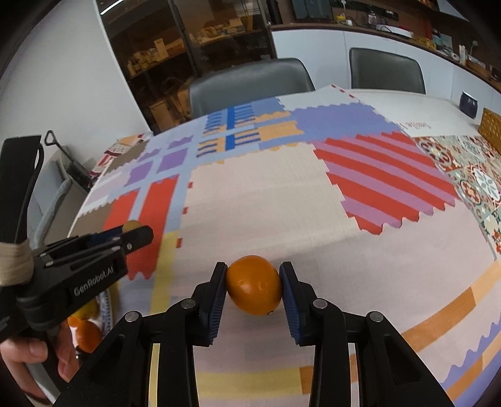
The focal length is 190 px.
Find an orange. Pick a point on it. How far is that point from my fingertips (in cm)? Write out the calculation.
Where the fingertips would meet: at (255, 269), depth ≈ 12.9 cm
Orange: at (253, 281), depth ≈ 9.8 cm
Ahead = object depth - fingertip depth = 9.8 - 12.9 = -3.1 cm
Right of the fingertips ≈ -0.1 cm
Down from the fingertips ≈ -0.2 cm
Total distance = √(ahead² + right² + down²) = √((-3.1)² + (-0.1)² + (-0.2)²) = 3.1 cm
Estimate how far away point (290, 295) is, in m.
0.084
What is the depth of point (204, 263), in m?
0.184
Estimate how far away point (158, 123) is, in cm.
105.5
